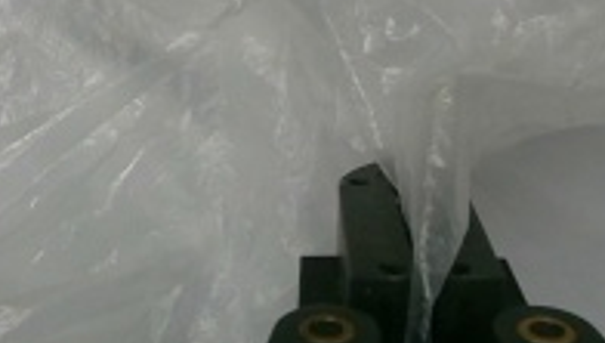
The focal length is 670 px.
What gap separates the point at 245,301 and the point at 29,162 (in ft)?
0.239

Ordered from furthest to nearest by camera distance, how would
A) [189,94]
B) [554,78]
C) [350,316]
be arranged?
[189,94], [554,78], [350,316]

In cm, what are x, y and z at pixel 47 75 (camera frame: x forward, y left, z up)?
(19.2, 7.2, 2.7)

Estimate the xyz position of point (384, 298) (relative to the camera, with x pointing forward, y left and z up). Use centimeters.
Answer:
(7.8, -1.0, -1.5)

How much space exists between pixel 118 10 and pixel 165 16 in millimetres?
15

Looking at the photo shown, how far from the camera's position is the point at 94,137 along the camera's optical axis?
0.184 metres

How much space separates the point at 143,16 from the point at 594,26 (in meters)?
0.115

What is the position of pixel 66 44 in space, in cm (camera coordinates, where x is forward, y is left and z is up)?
(19.2, 6.7, 3.6)

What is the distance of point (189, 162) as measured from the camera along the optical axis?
0.175m

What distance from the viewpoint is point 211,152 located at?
0.172 meters

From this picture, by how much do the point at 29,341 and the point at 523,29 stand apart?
0.456 ft

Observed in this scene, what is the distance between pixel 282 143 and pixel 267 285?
0.034m

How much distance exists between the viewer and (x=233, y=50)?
172mm

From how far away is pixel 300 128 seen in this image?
0.520ft

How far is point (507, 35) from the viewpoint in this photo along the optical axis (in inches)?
5.58

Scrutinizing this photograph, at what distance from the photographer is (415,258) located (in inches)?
3.33

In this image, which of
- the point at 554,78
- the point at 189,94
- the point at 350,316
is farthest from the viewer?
the point at 189,94

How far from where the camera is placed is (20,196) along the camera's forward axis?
18.2cm

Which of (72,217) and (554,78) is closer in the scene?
(554,78)

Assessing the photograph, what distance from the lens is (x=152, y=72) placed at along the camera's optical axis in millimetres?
183

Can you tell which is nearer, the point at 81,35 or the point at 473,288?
the point at 473,288

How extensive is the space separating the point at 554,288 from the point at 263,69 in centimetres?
8.6
